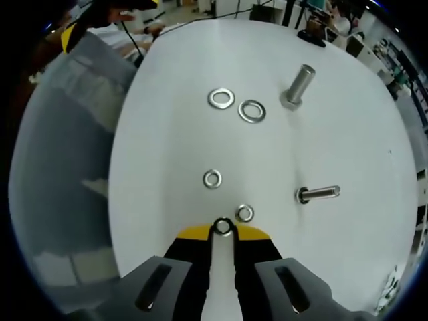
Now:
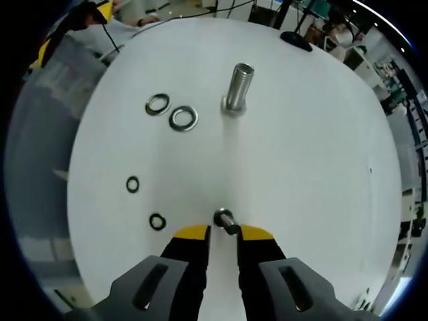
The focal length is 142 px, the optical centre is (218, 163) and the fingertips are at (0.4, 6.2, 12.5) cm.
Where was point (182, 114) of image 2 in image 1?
[251, 107]
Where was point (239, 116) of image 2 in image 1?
[296, 109]
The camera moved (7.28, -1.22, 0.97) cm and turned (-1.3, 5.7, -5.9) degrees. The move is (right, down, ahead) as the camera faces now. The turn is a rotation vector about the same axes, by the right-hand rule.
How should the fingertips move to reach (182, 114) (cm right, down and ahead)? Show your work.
Same point in image 1: (251, 107)
Lens distortion: small
Corrected for the turn = (251, 107) rotated by (1.3, -5.7, 5.9) degrees = (242, 107)
Parallax in x = 242 - 182 = 60 px
Pixels from centre = 242 - 218 = 24 px
Depth = (focal length * move right - pixels from centre * move ahead) / parallax = (142 * 7.28 - 24 * 0.97) / 60 = (1033.76 - 23.28) / 60 = 1010.48 / 60 = 16.8 cm
Right of the camera ~ -4.5 cm
Down from the camera ~ -6.1 cm
Offset = (right, down, depth) - fingertips = (-4.5, -6.1, 16.8) - (0.4, 6.2, 12.5) = (-4.9, -12.3, 4.3) cm
If I closed now, would that point be between the fingertips? no
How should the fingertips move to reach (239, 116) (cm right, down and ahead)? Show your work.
Same point in image 1: (296, 109)
Lens distortion: too large to triangulate
Depth ~ 16.4 cm
Right of the camera ~ 2.5 cm
Down from the camera ~ -5.6 cm
Offset = (right, down, depth) - fingertips = (2.5, -5.6, 16.4) - (0.4, 6.2, 12.5) = (2.1, -11.8, 3.9) cm
If I closed now, would that point be between the fingertips? no
